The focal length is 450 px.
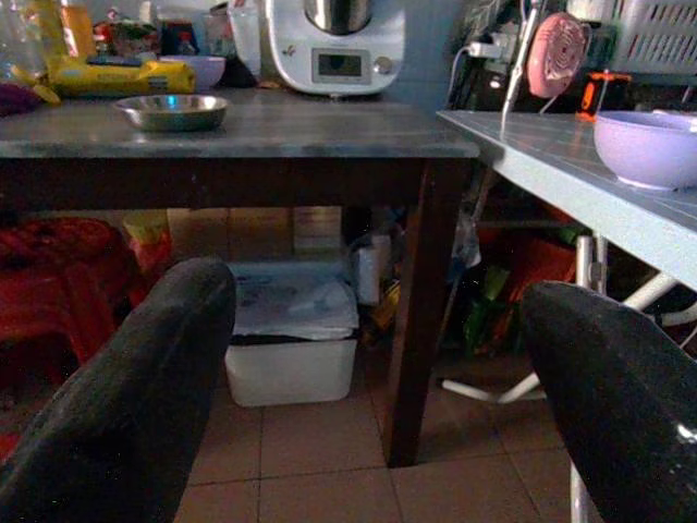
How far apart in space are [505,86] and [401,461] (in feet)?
2.71

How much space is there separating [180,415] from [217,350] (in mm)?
18

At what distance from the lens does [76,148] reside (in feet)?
1.70

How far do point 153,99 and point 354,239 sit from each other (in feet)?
2.13

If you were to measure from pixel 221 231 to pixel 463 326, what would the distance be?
68.4 cm

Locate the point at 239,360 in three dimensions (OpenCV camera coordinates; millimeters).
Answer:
(-253, 227, 1013)

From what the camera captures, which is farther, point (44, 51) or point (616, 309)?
point (44, 51)

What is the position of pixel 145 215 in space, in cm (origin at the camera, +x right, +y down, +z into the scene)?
(-52.0, -11.8, 112.4)

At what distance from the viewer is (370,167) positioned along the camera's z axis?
1.945 feet

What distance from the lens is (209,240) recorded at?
1099 millimetres

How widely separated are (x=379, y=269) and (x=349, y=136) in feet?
1.76

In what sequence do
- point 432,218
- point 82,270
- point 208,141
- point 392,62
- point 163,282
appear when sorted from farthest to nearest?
point 392,62 > point 82,270 > point 432,218 > point 208,141 > point 163,282

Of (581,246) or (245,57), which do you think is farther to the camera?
(245,57)

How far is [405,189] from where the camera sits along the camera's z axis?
63.6cm

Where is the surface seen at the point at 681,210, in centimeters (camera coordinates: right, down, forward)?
(29.7, -4.5, 39.0)

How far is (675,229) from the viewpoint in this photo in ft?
1.18

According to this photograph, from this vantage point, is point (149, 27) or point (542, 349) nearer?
point (542, 349)

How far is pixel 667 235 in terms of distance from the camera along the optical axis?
0.37 metres

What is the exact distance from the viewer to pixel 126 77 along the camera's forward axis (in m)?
0.79

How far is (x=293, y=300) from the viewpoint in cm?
105.0

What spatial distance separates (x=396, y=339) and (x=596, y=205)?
17.35 inches

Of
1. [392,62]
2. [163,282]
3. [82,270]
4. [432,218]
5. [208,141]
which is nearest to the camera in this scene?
[163,282]

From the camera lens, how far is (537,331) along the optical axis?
0.310ft
